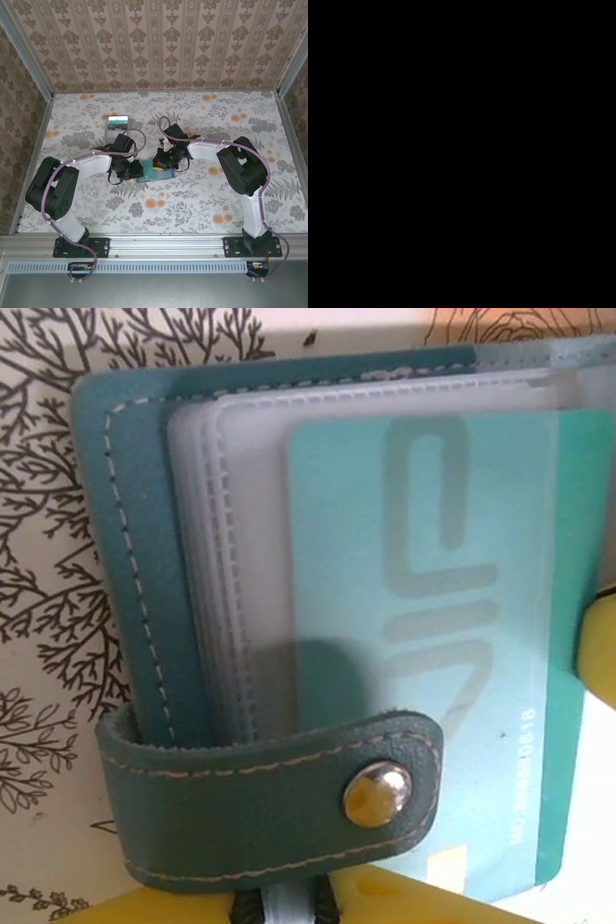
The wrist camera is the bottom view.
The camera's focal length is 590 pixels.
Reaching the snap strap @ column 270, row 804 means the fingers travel 2 mm to the left, 25 mm up and 11 mm back.
